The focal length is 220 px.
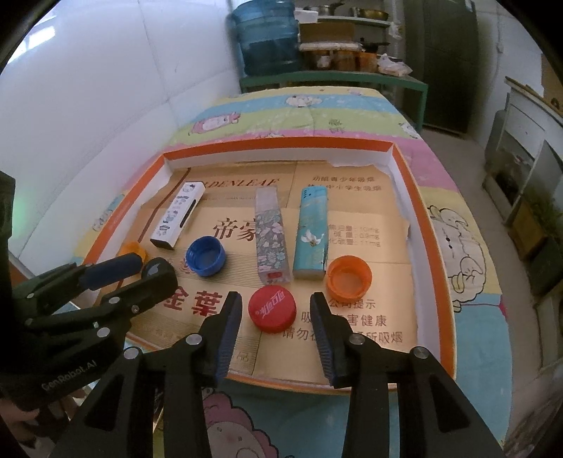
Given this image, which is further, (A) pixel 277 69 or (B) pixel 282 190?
(A) pixel 277 69

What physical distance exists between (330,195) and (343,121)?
0.21 metres

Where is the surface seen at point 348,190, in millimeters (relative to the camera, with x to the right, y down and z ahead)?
(67, -48, 195)

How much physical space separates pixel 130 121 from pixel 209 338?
1.382ft

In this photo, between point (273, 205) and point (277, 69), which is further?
point (277, 69)

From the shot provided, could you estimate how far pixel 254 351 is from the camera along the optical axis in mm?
122

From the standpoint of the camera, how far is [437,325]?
95 millimetres

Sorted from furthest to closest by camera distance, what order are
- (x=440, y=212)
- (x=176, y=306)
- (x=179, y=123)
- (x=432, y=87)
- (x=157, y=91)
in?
1. (x=432, y=87)
2. (x=179, y=123)
3. (x=157, y=91)
4. (x=440, y=212)
5. (x=176, y=306)

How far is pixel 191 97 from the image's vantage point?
461 mm

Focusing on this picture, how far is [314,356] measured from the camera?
0.12m

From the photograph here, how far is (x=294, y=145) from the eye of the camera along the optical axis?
225 millimetres

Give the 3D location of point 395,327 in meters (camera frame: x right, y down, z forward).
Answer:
(0.075, 0.055, 0.117)

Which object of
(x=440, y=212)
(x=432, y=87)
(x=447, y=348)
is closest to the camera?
(x=447, y=348)

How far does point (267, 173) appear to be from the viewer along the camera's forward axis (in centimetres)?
23.2

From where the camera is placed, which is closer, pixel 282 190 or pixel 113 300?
pixel 113 300

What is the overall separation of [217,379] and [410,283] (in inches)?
5.34

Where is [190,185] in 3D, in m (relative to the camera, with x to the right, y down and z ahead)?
(-0.091, -0.058, 0.209)

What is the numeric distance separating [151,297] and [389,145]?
25.4 centimetres

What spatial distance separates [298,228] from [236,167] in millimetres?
136

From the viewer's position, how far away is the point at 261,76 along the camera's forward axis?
71.4cm

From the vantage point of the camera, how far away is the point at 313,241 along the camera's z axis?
0.15 meters

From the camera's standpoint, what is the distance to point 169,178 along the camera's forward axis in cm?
26.8

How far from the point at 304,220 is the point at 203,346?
116mm
